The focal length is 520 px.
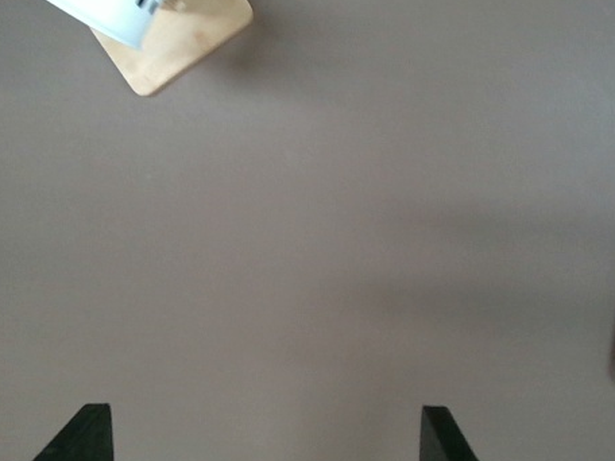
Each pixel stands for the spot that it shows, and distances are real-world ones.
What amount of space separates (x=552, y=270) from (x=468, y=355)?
0.458 ft

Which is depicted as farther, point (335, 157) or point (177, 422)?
point (177, 422)

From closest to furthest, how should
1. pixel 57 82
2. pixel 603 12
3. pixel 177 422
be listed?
pixel 603 12 → pixel 57 82 → pixel 177 422

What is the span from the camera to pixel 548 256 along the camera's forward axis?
1.992 feet

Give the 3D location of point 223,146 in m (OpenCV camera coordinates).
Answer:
(-0.097, -0.097, 0.602)

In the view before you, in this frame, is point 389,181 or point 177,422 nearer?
point 389,181

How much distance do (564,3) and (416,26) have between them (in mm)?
158

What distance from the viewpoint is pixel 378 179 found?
60.1cm

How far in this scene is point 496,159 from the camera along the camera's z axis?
59.2cm

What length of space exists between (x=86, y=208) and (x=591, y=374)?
0.638m

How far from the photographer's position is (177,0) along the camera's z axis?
0.563 metres

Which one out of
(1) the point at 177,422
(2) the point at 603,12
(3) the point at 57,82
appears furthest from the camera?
(1) the point at 177,422

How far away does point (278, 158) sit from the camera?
23.68 inches

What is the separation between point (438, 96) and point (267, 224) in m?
0.241

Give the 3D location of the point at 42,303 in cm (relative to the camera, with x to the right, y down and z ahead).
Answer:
(-33.1, 9.2, 64.3)

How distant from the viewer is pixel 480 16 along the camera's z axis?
0.568m

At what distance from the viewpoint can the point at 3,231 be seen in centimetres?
63.0

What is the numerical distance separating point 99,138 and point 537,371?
0.591 meters

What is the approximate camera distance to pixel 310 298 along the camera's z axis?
2.057 ft

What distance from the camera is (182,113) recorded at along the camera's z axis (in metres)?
0.598

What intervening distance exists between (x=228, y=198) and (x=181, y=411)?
0.920 feet

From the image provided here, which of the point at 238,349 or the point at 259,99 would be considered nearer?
the point at 259,99

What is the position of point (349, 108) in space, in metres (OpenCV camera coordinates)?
(0.047, -0.137, 0.589)
